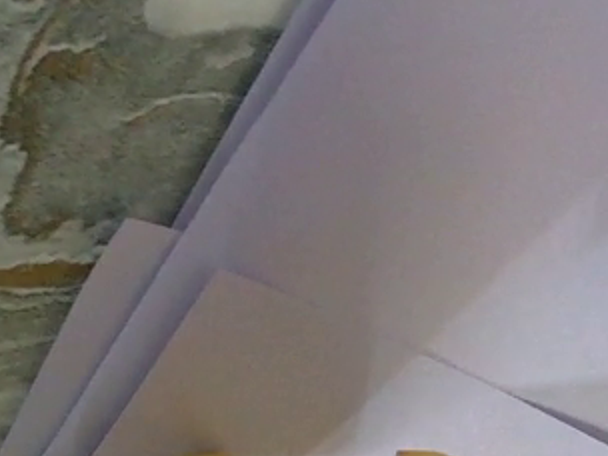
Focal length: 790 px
Looking through the camera, point [337, 231] is about 0.088 meters away.
Comparing how far point [575, 413] and point [347, 23] are from the camera, the nearer is point [347, 23].
The z-distance from the camera to point [419, 145] is 0.089 meters.
